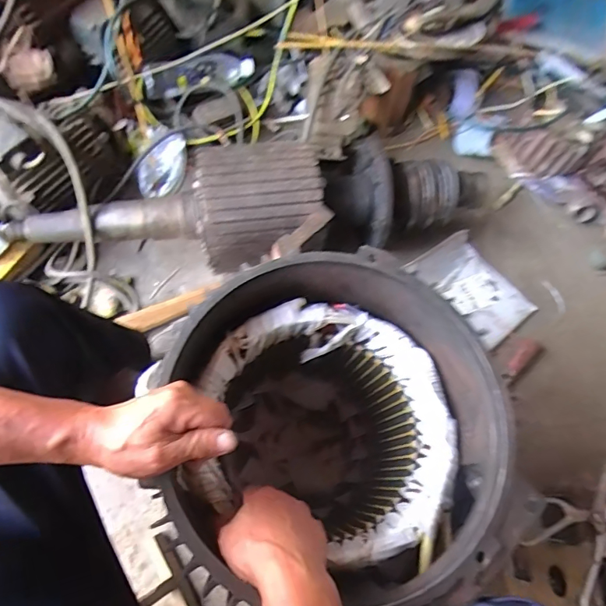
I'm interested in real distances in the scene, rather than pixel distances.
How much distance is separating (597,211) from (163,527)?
3.793 feet

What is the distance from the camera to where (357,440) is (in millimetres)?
784

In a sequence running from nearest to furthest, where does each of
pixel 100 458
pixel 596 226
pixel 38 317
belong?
pixel 100 458 → pixel 38 317 → pixel 596 226

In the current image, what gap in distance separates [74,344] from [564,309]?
0.968 m

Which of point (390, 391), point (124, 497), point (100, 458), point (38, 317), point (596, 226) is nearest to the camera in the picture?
point (100, 458)

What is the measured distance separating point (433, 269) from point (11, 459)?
34.24 inches

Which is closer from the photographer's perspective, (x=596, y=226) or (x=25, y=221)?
(x=25, y=221)

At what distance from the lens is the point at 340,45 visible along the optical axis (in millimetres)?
968

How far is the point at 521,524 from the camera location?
414mm

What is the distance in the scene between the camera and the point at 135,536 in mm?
739

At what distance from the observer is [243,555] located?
35.5 centimetres

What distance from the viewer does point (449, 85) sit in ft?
3.846

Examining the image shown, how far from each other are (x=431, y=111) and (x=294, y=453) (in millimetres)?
887

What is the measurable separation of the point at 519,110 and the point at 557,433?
2.488ft

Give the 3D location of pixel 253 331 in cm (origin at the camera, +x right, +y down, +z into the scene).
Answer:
(-5.6, 3.3, 50.4)

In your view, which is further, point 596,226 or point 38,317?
point 596,226

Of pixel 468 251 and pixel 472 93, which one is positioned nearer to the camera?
pixel 468 251

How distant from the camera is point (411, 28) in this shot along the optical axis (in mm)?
879

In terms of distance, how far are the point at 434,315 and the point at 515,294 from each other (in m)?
0.603

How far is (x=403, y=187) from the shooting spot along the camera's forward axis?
32.97 inches

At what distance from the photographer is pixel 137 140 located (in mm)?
980

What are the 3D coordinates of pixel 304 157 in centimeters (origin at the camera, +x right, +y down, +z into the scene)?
(0.0, -24.9, 80.2)

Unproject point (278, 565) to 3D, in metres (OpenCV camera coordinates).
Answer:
(-0.019, 0.198, 0.327)
